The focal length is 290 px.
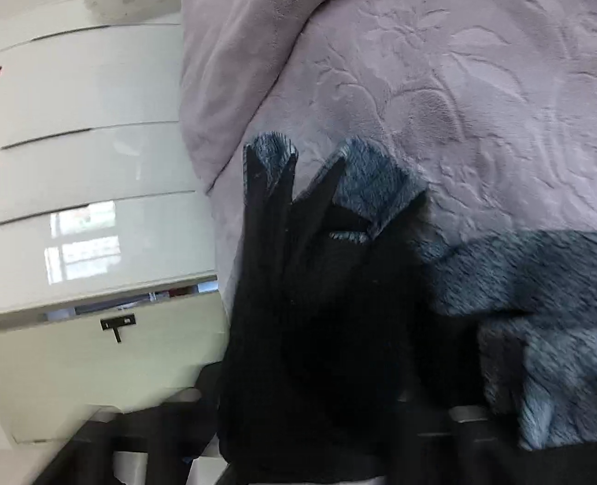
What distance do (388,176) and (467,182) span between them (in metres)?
0.04

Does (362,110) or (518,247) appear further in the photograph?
(362,110)

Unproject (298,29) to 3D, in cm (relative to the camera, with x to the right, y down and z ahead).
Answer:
(0.2, -17.3, 18.3)

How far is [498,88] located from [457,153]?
39 mm

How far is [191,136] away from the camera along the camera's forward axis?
371 millimetres

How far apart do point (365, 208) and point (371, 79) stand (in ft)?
0.26

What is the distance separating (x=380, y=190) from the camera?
13.7 cm

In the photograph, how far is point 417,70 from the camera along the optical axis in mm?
118

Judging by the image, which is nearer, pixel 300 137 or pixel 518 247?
pixel 518 247

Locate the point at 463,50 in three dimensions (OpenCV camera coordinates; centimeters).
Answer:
(7.8, -9.2, 9.4)

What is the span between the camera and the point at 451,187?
0.12m

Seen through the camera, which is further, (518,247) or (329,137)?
(329,137)

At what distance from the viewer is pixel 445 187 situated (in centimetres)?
12.1

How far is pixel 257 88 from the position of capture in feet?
0.80

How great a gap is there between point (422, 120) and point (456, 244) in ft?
0.20

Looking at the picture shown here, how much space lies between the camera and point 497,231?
0.10 m

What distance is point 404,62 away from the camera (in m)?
0.12

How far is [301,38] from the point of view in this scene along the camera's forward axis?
18.8cm

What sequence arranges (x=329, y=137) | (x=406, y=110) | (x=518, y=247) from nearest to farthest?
(x=518, y=247)
(x=406, y=110)
(x=329, y=137)

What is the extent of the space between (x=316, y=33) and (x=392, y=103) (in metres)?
0.10

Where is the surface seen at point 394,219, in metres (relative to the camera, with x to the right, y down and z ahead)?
(0.047, -0.012, 0.132)

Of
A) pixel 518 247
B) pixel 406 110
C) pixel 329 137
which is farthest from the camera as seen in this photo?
pixel 329 137

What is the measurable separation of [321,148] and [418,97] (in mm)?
86
